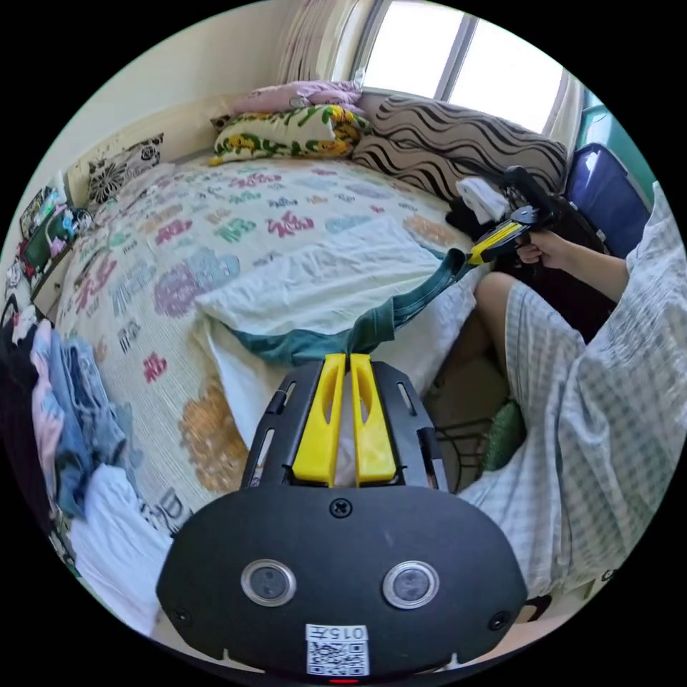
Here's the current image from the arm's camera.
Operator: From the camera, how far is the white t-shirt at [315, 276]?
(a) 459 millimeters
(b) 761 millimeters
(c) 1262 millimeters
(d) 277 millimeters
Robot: (d) 277 millimeters
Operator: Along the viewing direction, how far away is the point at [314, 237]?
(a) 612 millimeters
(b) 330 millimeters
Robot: (b) 330 millimeters
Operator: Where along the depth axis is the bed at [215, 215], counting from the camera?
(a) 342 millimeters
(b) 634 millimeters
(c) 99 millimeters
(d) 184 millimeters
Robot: (a) 342 millimeters
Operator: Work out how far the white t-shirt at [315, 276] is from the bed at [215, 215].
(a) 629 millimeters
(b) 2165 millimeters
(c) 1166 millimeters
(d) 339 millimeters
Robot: (d) 339 millimeters
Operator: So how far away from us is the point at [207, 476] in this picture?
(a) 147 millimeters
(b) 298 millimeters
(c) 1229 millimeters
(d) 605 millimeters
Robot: (a) 147 millimeters
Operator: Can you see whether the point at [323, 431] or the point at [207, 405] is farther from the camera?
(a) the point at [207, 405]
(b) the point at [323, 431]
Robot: (a) the point at [207, 405]
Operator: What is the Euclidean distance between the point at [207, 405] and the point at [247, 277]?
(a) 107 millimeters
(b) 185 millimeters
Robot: (b) 185 millimeters
